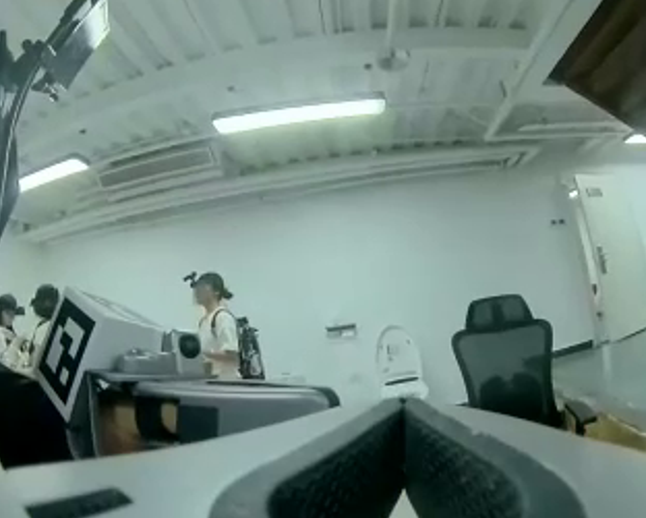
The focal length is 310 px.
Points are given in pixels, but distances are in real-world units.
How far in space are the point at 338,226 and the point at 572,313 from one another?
2798mm

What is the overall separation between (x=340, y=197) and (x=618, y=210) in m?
3.431

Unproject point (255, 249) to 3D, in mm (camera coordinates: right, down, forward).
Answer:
(-713, -97, 3383)

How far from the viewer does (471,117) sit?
8.372 ft

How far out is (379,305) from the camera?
10.133ft

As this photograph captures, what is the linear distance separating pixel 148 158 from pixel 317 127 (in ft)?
5.295

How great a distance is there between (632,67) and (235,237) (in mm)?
3941

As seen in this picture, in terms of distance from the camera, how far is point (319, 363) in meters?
3.086

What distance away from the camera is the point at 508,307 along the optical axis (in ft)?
4.733

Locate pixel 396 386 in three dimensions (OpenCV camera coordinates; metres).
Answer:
(0.623, 1.153, 2.647)

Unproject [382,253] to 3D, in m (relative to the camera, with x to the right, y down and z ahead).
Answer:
(0.598, -0.053, 3.175)

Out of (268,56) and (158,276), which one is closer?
(268,56)

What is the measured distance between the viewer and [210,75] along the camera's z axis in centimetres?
190.5

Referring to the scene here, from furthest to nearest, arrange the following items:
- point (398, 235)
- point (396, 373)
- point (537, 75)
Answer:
point (398, 235), point (396, 373), point (537, 75)

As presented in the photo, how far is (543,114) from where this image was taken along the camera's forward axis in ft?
7.765

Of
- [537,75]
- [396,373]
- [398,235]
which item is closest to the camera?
[537,75]

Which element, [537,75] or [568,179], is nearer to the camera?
[537,75]

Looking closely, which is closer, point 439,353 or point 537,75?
point 537,75

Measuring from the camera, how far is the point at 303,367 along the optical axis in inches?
122.20

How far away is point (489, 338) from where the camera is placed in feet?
4.798

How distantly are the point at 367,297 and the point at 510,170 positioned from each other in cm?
222.5

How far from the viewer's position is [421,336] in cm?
297.1

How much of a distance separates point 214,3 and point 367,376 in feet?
10.465
